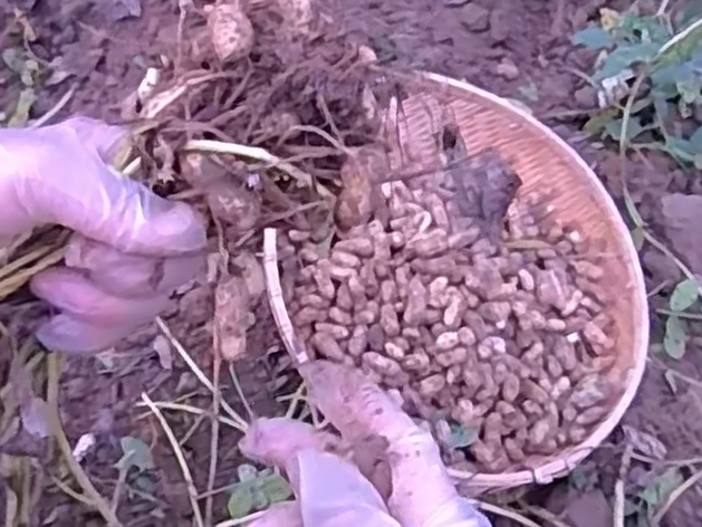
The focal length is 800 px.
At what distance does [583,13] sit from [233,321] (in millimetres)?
912

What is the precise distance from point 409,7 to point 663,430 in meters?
0.59

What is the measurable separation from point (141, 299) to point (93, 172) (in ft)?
0.18

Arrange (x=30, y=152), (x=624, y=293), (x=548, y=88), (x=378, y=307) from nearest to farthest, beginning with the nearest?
(x=30, y=152) < (x=378, y=307) < (x=624, y=293) < (x=548, y=88)

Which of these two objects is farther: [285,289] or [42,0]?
[42,0]

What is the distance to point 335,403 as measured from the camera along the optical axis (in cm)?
29.6

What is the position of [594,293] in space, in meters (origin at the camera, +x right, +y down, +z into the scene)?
(0.242, 0.029, 0.796)

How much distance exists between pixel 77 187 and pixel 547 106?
80.9 cm

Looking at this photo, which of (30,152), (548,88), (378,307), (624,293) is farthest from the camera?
(548,88)

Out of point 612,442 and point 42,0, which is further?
point 42,0

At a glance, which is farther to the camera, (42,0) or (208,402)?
(42,0)

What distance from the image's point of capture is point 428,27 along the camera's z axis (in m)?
1.02

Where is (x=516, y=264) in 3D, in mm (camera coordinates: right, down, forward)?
(158, 1, 764)

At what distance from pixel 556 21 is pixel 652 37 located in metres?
0.14

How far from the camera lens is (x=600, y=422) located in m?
0.72

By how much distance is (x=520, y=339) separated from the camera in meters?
0.73

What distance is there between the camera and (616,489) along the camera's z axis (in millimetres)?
749

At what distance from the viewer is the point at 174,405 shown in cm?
72.4

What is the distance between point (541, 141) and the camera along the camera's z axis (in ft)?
2.72

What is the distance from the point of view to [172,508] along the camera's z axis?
687 millimetres

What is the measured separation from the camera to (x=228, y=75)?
288 millimetres

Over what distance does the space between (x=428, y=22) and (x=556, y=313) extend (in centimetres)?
44.7

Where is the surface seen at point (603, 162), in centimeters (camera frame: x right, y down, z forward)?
(29.3, -11.7, 92.9)
